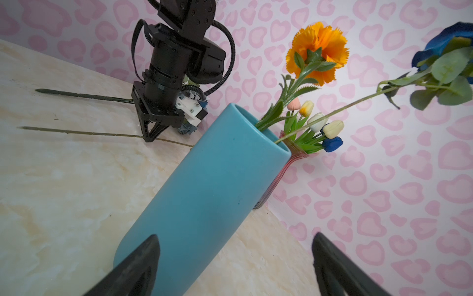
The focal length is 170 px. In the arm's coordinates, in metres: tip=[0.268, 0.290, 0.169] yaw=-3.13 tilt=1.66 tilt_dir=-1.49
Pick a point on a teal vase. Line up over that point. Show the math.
Teal vase: pixel (204, 192)
Going straight down, the gripper lands: below the picture
Gap right in the picture: about -0.019 m
Gap up in the picture: about 0.044 m
Picture right, in the arm's axes = (cos(yaw), sin(yaw)) = (cos(-3.13), sin(-3.13)) = (-1.000, -0.012)
Picture up, in the arm's axes = (-sin(yaw), cos(yaw)) = (0.012, -1.000)
Move = gap right * picture right + gap up * picture up = -0.019 * (-1.000, -0.012) + 0.044 * (0.012, -1.000) = (0.020, -0.044) m
New position = tip + move = (0.268, 0.290) + (0.020, -0.044) = (0.288, 0.246) m
Distance to move = sqrt(0.020^2 + (-0.044)^2) = 0.048 m
Lined up already (within 0.02 m)? 0.048 >= 0.02, so no
